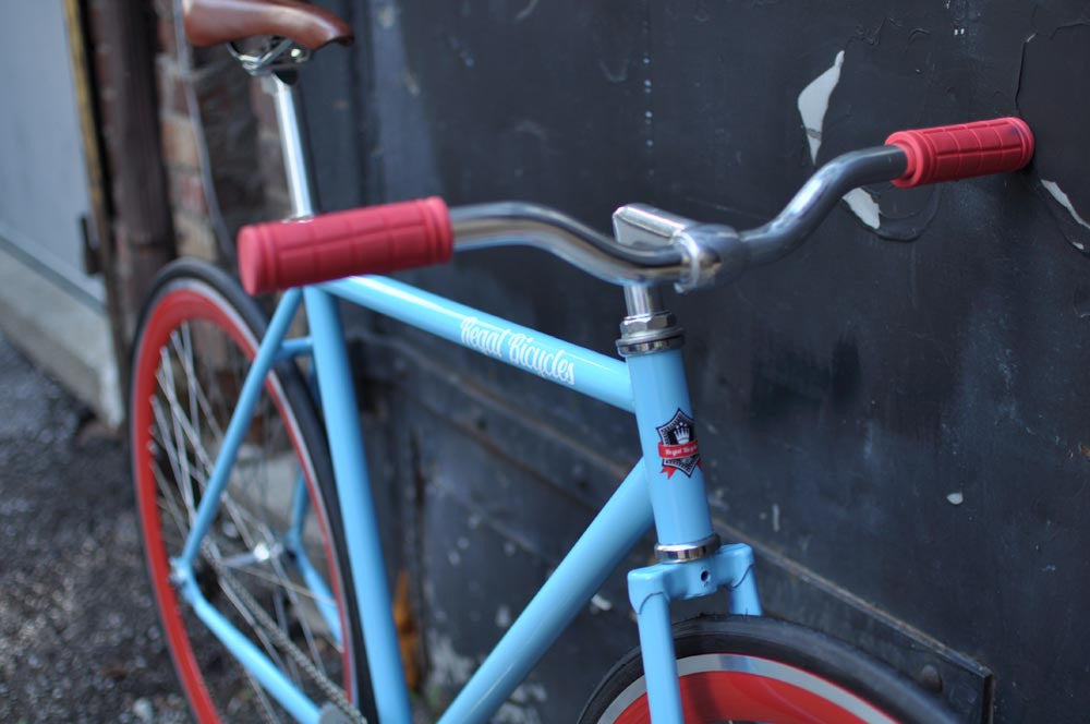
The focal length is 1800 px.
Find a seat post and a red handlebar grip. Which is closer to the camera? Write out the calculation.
Seat post: at (292, 148), depth ≈ 160.1 cm
Red handlebar grip: at (343, 244), depth ≈ 96.4 cm
Depths: 96.4 < 160.1
Closer to the camera: red handlebar grip
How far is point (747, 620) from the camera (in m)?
1.167
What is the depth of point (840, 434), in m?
1.438
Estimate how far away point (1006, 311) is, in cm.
125.8
